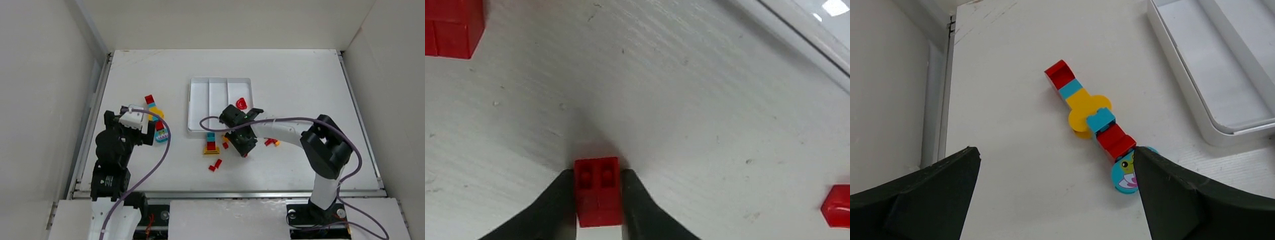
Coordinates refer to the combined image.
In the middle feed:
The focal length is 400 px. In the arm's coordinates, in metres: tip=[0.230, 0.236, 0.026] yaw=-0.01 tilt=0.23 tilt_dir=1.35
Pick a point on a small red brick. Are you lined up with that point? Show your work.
Small red brick: at (597, 196)
Going straight down, the gripper lands at: (599, 177)
Offset right in the picture ≈ -0.001 m
Offset up in the picture ≈ 0.002 m
Picture right, in the arm's axes = (cos(yaw), sin(yaw)) = (cos(-0.01), sin(-0.01)) = (1.000, -0.010)
Picture up, in the arm's axes = (-sin(yaw), cos(yaw)) = (0.010, 1.000)
Move = offset right * picture right + offset up * picture up = -0.001 * (1.000, -0.010) + 0.002 * (0.010, 1.000) = (-0.001, 0.002) m
Target = tip + move = (0.230, 0.236) + (-0.001, 0.002) = (0.229, 0.238) m
Distance to move = sqrt((-0.001)^2 + 0.002^2) = 0.002 m
Lined up (within 0.02 m)? 0.002 < 0.02, so yes
